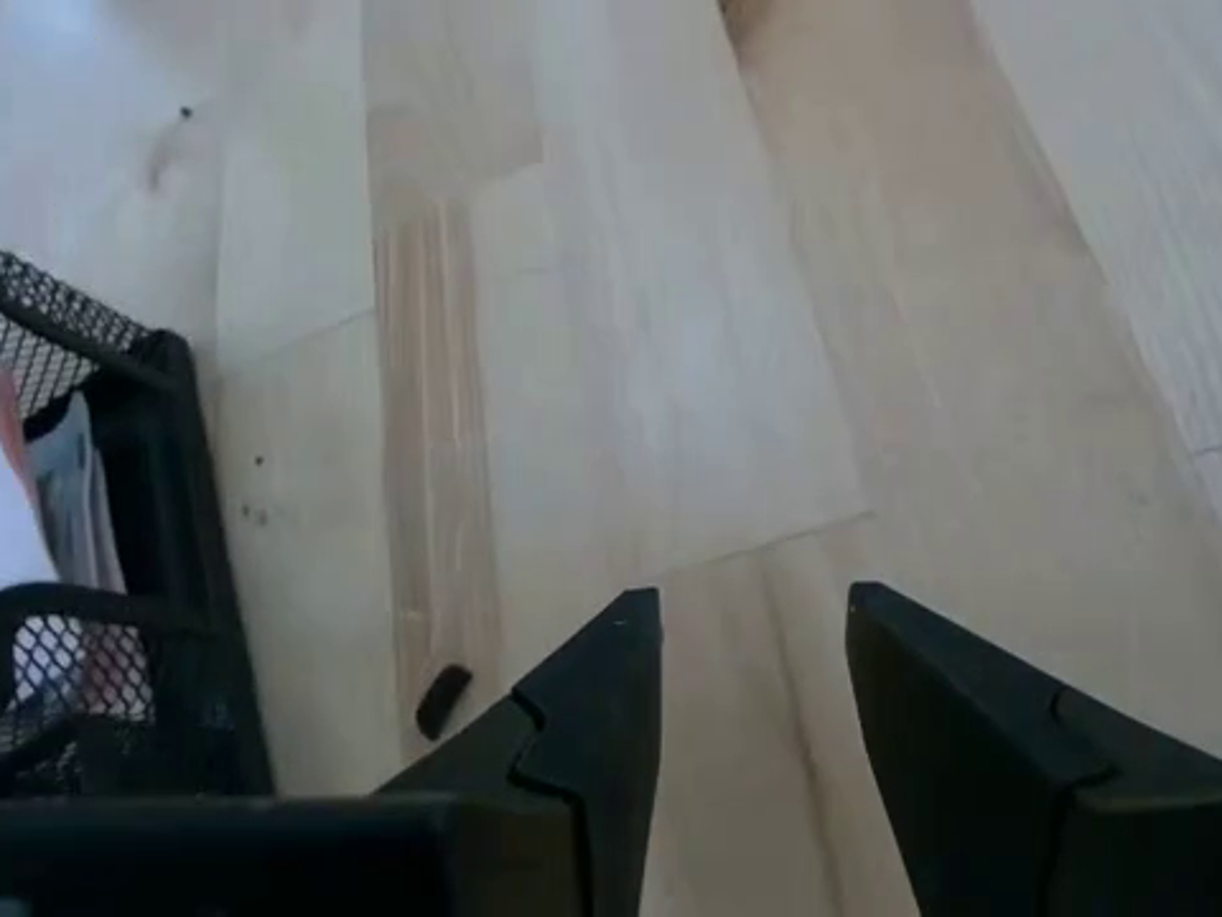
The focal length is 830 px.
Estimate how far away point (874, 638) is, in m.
0.093
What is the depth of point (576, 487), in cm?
15.4
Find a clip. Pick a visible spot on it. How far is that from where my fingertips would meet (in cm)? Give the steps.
Where the fingertips would meet: pixel (748, 612), depth: about 11.0 cm
Clip: pixel (441, 689), depth: about 14.9 cm
Ahead = object depth - fingertip depth = 14.9 - 11.0 = 3.9 cm
Right of the fingertips: about -5.2 cm
Down from the fingertips: about 2.1 cm
Total distance = sqrt(ahead^2 + right^2 + down^2) = sqrt(3.9^2 + (-5.2)^2 + 2.1^2) = 6.8 cm
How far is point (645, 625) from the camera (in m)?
0.093
